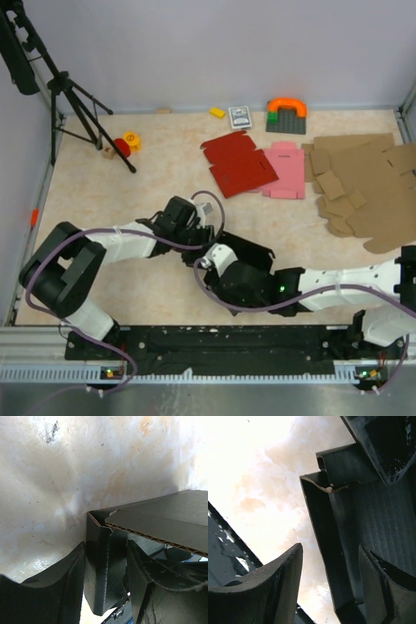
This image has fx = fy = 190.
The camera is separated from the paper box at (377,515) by 16.5 centimetres.
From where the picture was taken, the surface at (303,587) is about 18.8 centimetres away.
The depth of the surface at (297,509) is 17.9 centimetres.
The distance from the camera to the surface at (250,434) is 17.7 centimetres.
